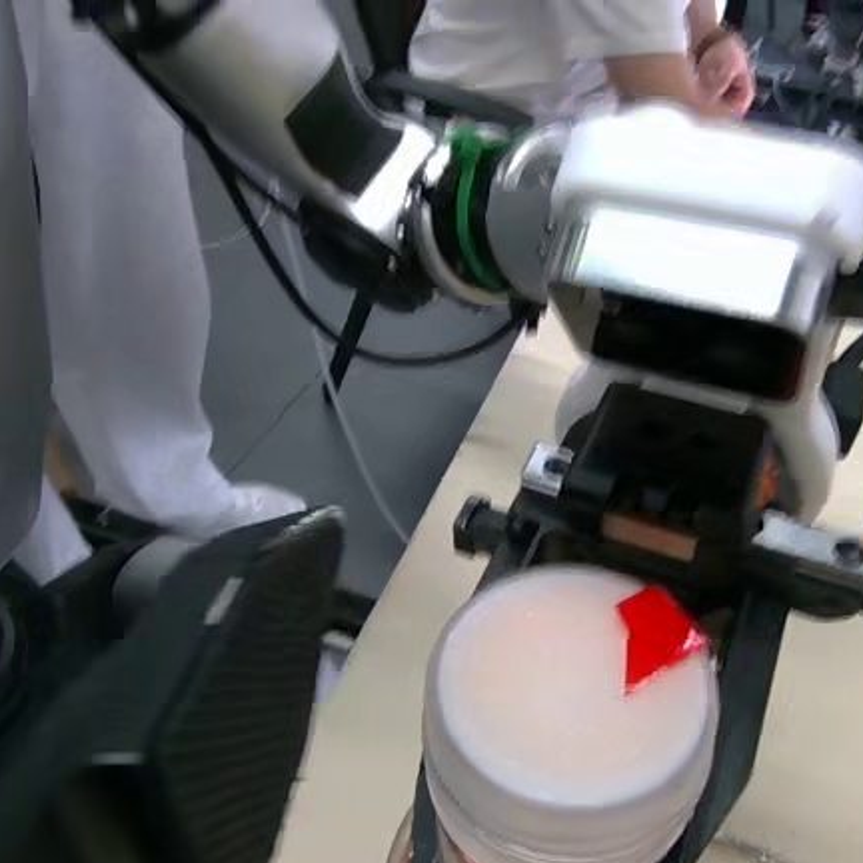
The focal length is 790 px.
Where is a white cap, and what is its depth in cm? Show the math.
Pixel: (568, 780)
Edges: (424, 732), (714, 732)
Apparent size = 714 - 424 = 290 px
Physical size ≈ 3.7 cm
Depth = focal length · physical size / apparent size = 790 · 3.7 / 290 = 10.1 cm
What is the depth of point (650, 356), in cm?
14.6
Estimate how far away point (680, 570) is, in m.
0.147
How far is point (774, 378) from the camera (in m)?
0.140
